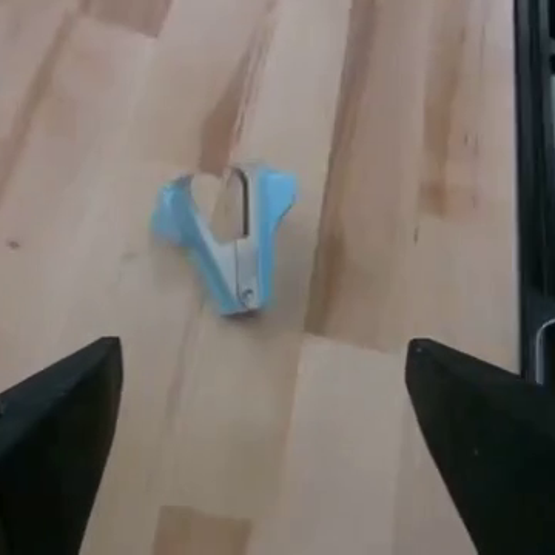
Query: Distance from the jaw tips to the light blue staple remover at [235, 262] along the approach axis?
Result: 7.7cm.
